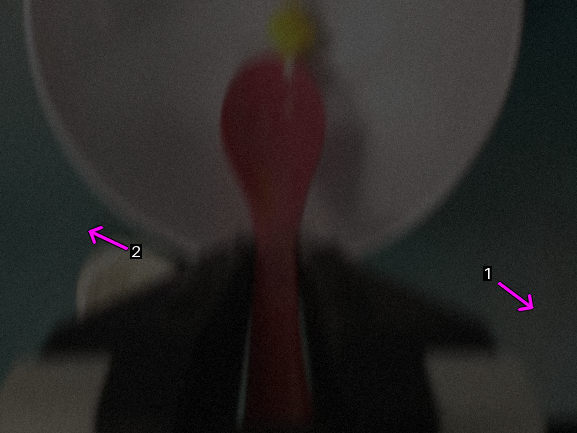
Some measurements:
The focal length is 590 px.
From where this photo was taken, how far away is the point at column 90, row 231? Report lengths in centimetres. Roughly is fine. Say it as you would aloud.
twenty-nine centimetres
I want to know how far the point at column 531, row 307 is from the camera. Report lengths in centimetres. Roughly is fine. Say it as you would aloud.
twenty-six centimetres
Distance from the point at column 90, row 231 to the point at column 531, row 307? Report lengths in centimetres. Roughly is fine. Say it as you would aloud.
twenty-one centimetres
